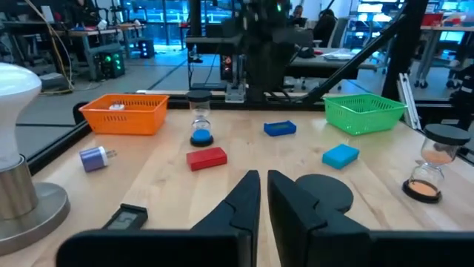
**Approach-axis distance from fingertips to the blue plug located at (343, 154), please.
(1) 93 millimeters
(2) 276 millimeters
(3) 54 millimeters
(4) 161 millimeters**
2

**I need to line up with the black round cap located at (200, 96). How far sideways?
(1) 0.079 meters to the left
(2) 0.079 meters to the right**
1

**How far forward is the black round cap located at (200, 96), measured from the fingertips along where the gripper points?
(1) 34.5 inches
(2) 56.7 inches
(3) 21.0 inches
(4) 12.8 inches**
4

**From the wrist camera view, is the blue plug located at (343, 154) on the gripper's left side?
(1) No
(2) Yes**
1

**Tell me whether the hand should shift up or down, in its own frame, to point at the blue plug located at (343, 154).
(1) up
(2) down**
2

